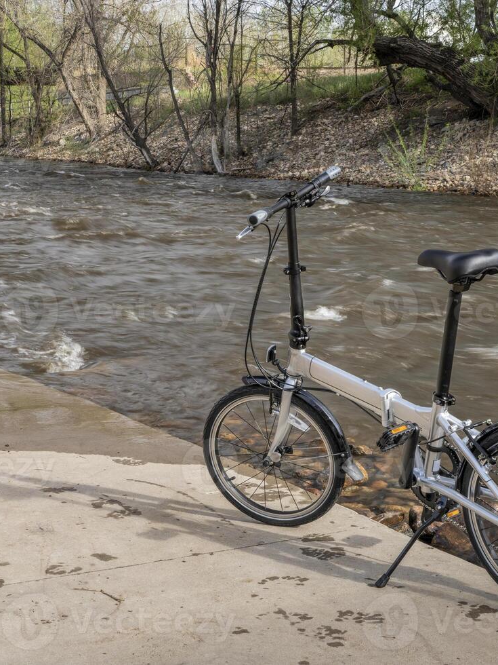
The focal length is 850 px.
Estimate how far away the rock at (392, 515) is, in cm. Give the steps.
Endpoints: (372, 518), (408, 520)
Actual size ≈ 18.1 cm
Apparent size = √((408 − 372)² + (520 − 518)²) = 36 px
Depth = focal length × actual size / apparent size = 850 × 18.1 / 36 = 427.4 cm
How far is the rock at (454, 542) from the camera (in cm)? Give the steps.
Endpoints: (431, 541), (478, 561)
Actual size ≈ 23.5 cm
Apparent size = √((478 − 431)² + (561 − 541)²) = 51 px
Depth = focal length × actual size / apparent size = 850 × 23.5 / 51 = 391.7 cm
